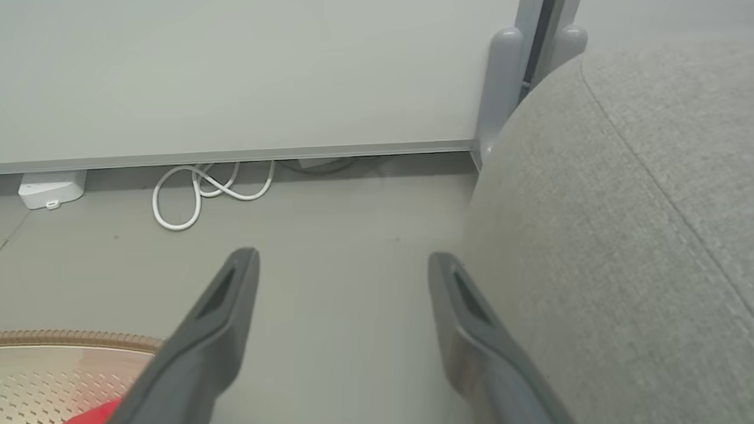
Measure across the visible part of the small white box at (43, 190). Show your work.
Actual size: about 10.1 cm
Endpoints: (18, 192), (83, 188)
Size in the image = sqrt((83 - 18)^2 + (192 - 188)^2) = 65 px
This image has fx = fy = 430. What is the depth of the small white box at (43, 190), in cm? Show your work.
Depth = focal length * actual size / size in the image = 430 * 10.1 / 65 = 66.8 cm
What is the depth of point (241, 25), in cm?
52.1
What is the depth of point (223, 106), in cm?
60.1
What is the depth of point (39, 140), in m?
0.636
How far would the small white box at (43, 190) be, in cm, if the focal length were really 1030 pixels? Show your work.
Depth = focal length * actual size / size in the image = 1030 * 10.1 / 65 = 160.0 cm
